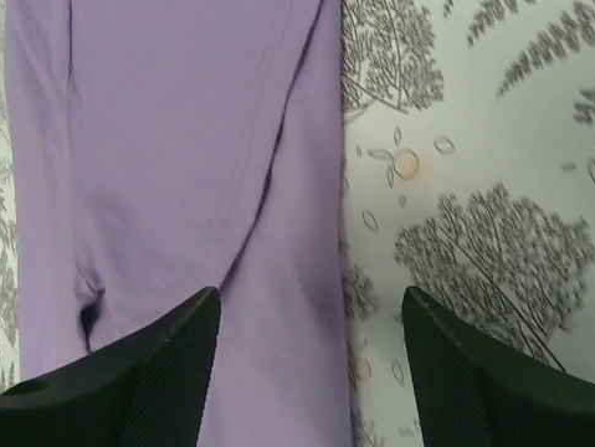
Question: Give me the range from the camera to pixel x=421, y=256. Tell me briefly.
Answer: About 15.3 cm from the camera.

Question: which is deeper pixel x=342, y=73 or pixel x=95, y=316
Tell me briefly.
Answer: Pixel x=95, y=316 is the more distant one.

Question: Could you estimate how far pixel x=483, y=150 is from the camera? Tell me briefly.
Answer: It's about 13.9 cm away.

